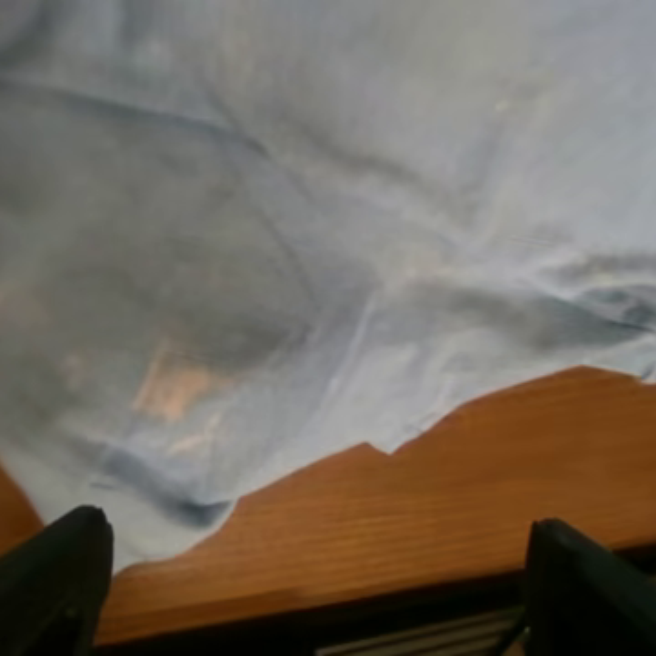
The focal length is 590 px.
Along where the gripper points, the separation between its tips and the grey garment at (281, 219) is 7cm.
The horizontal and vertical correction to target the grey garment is 1cm left and 3cm up.
